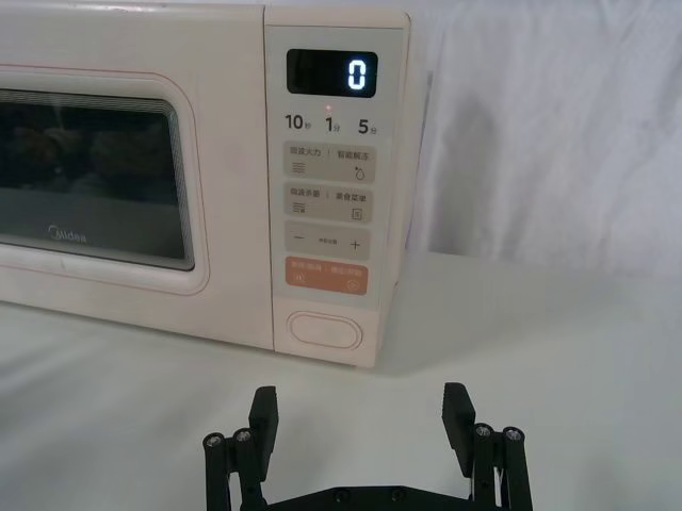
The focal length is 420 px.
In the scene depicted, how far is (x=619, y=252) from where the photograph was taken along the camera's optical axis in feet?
1.879

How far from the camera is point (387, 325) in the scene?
1.305 ft

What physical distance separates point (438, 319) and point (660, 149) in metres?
0.377

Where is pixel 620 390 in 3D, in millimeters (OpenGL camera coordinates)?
(224, -105, -331)

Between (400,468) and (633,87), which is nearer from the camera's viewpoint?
(400,468)

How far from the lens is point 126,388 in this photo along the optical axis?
1.012 ft

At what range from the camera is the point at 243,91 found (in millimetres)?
253

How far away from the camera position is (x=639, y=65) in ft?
1.617

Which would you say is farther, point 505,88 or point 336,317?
point 505,88

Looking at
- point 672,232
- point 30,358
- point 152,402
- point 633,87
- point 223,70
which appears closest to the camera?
point 223,70

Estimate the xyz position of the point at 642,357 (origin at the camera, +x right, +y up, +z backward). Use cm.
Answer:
(26.8, -8.8, -36.9)

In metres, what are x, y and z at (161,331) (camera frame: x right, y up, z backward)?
(-0.158, -0.065, -0.369)

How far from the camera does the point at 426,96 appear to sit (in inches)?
21.58

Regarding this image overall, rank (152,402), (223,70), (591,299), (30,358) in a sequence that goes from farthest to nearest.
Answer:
(591,299) → (30,358) → (152,402) → (223,70)

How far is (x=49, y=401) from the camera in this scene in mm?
293

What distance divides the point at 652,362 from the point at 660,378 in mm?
21

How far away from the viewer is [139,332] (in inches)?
14.43

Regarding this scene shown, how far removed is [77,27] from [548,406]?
0.411m

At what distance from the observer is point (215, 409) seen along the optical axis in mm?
295

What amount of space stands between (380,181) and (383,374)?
16.0 cm

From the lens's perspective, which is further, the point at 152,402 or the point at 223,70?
the point at 152,402

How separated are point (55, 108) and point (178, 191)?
0.327 ft

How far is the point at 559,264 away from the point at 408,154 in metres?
0.399
